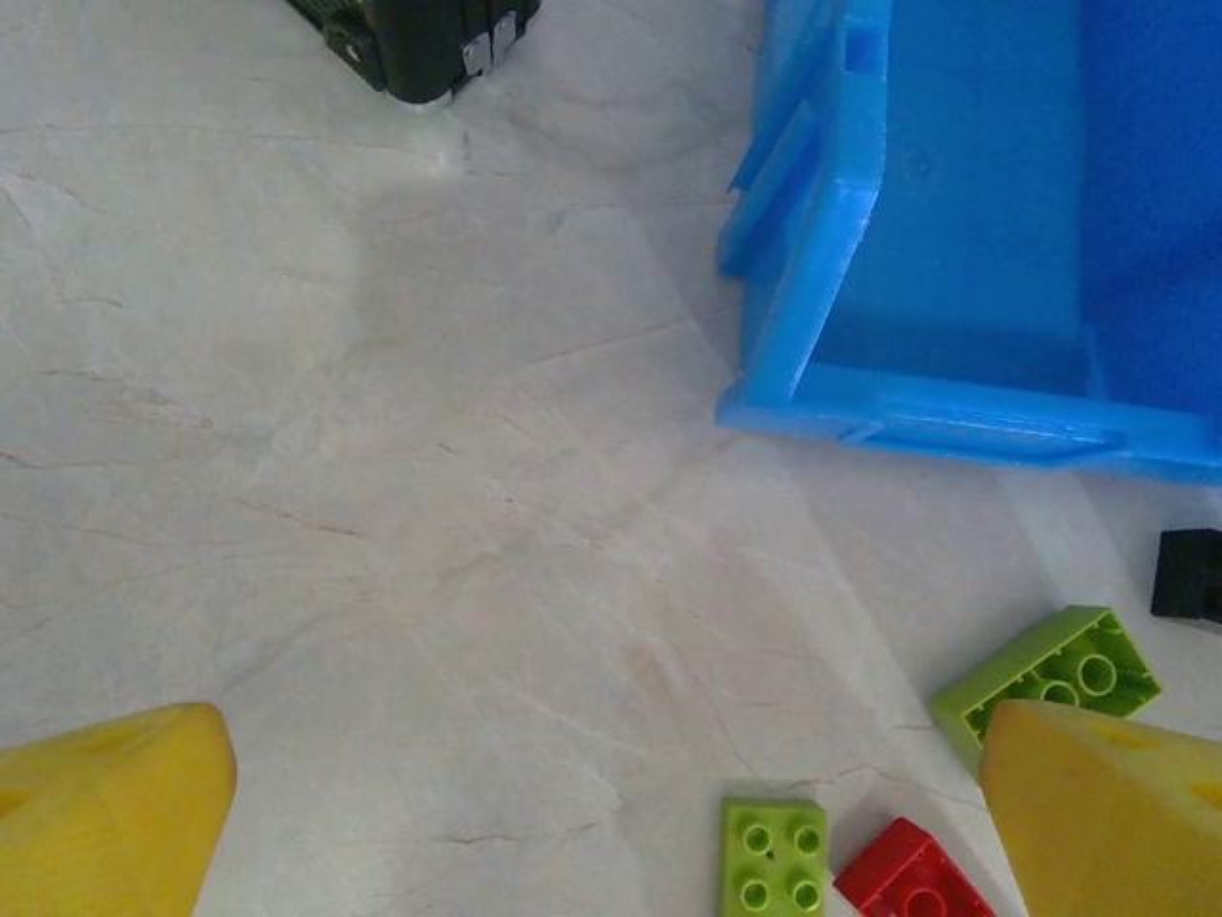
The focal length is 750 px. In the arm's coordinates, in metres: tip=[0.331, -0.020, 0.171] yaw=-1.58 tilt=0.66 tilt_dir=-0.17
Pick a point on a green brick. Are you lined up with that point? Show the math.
Green brick: at (1051, 679)
Spot straight below the gripper: (547, 661)
Offset right in the image ≈ 0.160 m
Offset up in the image ≈ -0.008 m
Image right, in the arm's axes = (cos(yaw), sin(yaw)) = (cos(-1.58), sin(-1.58)) = (-0.009, -1.000)
Image up, in the arm's axes = (-sin(yaw), cos(yaw)) = (1.000, -0.009)
Move = offset right × image right + offset up × image up = 0.160 × (-0.009, -1.000) + (-0.008) × (1.000, -0.009) = (-0.009, -0.160) m
Goal = tip + move = (0.331, -0.020) + (-0.009, -0.160) = (0.322, -0.180) m
Length of the move = √((-0.009)² + (-0.160)²) = 0.160 m
Lined up (within 0.02 m)? 0.160 ≥ 0.02, so no
